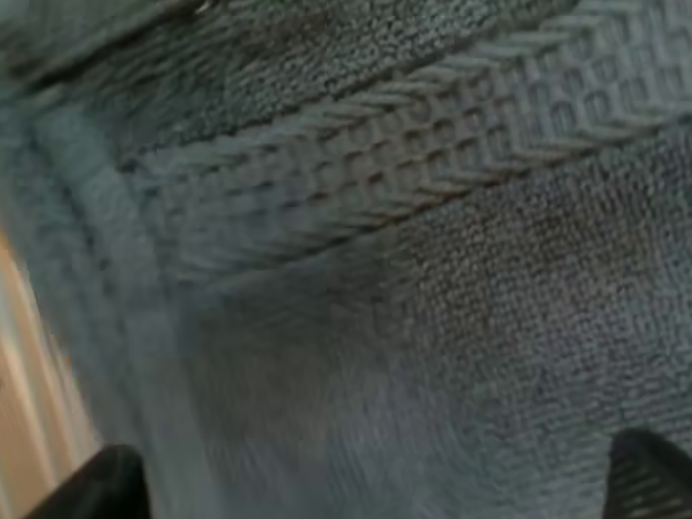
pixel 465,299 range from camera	164 mm
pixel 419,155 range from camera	156 mm
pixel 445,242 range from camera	161 mm
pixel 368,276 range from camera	166 mm
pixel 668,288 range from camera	157 mm
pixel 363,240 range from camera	164 mm
